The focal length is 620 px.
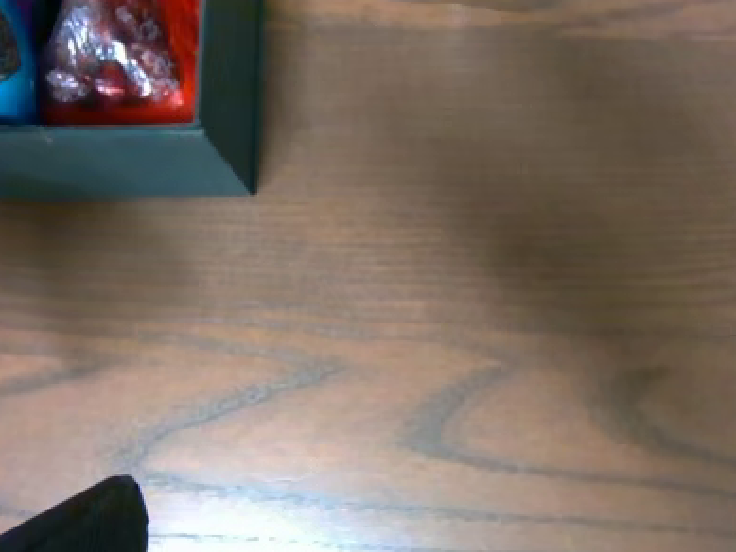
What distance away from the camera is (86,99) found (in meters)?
0.295

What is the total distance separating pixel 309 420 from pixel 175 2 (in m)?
0.207

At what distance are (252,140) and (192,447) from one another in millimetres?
152

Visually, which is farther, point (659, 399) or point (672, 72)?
point (672, 72)

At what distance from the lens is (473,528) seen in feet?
0.918

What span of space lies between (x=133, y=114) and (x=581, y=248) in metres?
0.224

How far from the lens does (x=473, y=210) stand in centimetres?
31.1

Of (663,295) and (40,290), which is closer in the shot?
(663,295)

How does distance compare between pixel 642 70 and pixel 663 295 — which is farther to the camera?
pixel 642 70

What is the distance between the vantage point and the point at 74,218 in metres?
0.324

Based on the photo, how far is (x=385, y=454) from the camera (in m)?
0.290

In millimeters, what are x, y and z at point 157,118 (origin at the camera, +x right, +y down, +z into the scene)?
(-96, -73, 297)

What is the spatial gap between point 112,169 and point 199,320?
0.079 m

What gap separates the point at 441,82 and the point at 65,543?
29.1 centimetres

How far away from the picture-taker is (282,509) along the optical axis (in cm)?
28.8

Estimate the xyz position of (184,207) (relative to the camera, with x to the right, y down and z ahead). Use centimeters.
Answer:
(-9.1, -3.4, 32.1)

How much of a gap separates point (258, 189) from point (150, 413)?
12.0 centimetres

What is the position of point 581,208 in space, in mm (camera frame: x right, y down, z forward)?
(110, -35, 308)

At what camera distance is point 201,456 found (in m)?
0.296

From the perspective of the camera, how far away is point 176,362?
30.6cm

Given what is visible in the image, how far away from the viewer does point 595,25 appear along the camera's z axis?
12.92 inches
